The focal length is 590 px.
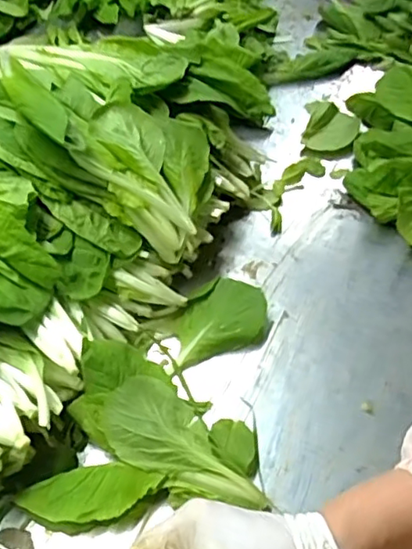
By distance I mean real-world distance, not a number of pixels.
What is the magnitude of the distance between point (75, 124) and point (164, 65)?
141 millimetres

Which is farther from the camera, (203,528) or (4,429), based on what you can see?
(4,429)

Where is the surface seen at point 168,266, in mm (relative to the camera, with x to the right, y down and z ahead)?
(-39, -8, 601)

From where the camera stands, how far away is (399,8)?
0.83 m

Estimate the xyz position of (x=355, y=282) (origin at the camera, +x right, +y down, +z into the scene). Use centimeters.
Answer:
(15.9, 0.9, 62.8)

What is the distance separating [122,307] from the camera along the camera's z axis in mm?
586

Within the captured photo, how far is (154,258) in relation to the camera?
0.59 meters

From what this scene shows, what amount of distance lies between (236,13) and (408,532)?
711 millimetres

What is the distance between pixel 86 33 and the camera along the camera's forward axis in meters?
0.94

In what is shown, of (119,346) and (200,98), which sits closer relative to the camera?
(119,346)

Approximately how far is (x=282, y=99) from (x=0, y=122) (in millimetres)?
403

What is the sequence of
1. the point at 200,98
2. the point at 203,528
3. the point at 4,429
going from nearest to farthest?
1. the point at 203,528
2. the point at 4,429
3. the point at 200,98

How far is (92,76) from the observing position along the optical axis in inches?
24.51

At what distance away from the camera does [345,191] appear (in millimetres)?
697

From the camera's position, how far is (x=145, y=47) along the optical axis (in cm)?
66.4

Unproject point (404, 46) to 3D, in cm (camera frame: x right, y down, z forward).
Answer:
(27.9, -32.0, 82.9)

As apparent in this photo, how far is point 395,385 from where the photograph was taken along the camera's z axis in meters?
0.55

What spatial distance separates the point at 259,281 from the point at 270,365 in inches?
3.96

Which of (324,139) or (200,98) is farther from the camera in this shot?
(324,139)

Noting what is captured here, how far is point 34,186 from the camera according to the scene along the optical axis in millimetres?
548

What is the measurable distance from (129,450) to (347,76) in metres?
0.59

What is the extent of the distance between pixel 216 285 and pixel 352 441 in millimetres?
206

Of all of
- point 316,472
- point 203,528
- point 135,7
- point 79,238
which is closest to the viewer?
point 203,528
